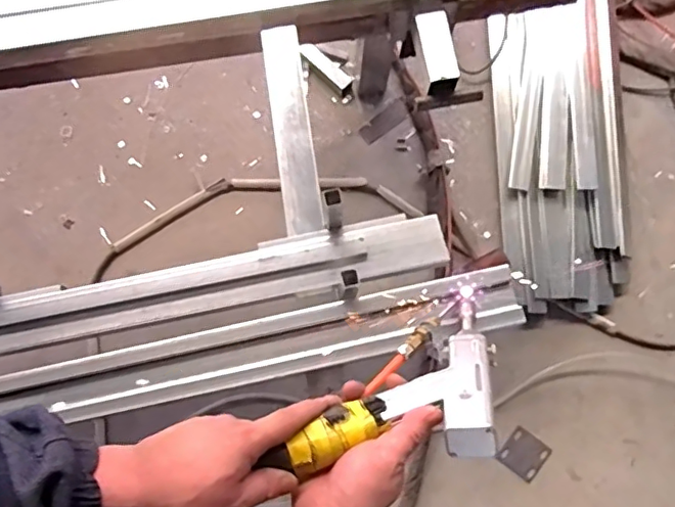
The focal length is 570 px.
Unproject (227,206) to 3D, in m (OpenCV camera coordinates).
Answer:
(-0.303, -0.126, 1.560)

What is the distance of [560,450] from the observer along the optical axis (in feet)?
4.787

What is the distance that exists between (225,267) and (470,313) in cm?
28.8

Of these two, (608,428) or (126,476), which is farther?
(608,428)

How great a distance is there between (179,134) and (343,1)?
913 millimetres

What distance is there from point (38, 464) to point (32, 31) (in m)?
0.573

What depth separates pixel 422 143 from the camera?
1633mm

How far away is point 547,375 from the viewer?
4.874ft

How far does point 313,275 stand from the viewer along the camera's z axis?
2.271ft

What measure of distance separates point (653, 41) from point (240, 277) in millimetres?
1706

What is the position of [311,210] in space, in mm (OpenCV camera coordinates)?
(-35, -55, 744)

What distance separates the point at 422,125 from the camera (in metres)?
1.643

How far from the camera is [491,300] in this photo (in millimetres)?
681

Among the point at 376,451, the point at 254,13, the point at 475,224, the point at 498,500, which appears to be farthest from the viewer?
the point at 475,224

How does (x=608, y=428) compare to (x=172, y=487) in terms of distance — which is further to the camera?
(x=608, y=428)

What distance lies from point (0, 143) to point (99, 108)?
0.955ft

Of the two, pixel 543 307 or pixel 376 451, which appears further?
pixel 543 307

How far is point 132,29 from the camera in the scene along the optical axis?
80.3 cm

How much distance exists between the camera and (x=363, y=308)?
658 mm

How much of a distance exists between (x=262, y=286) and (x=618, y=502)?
1221mm

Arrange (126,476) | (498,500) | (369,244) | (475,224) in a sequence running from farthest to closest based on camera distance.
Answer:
1. (475,224)
2. (498,500)
3. (369,244)
4. (126,476)

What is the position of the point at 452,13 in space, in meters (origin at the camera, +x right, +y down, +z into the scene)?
(0.169, -0.355, 0.889)

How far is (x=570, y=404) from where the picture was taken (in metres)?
1.477
